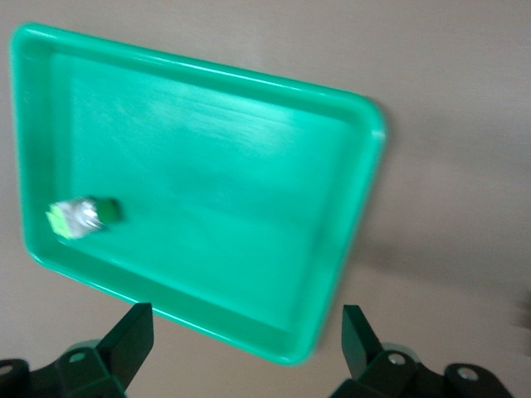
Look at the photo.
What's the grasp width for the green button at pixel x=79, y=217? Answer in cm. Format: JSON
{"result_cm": 3.9}
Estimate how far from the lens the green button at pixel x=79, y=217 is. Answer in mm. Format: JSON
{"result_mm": 323}
